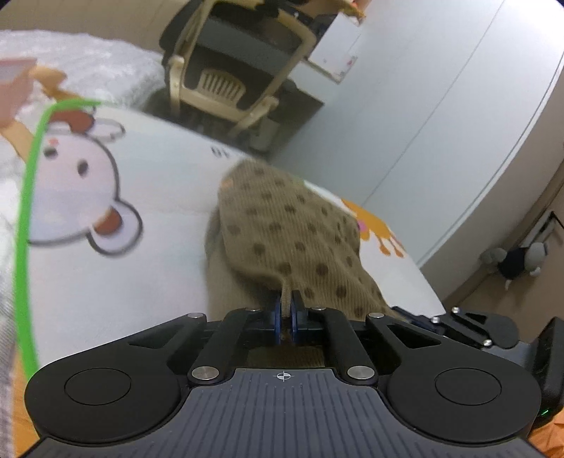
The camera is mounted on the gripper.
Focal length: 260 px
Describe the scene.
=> A black gripper is at a piece of brown fabric lying on a white table with cartoon prints. A chair with pale arms stands behind the table, and a large white column-like object slants across the right side.
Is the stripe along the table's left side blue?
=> No, the stripe on the left is green.
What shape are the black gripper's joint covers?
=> They are round, like discs.
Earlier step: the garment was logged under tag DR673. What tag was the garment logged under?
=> DR673
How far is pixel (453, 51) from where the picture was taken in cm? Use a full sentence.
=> From the viewpoint of this photo, pixel (453, 51) is 70.1 centimetres away.
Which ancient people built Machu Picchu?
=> The Inca
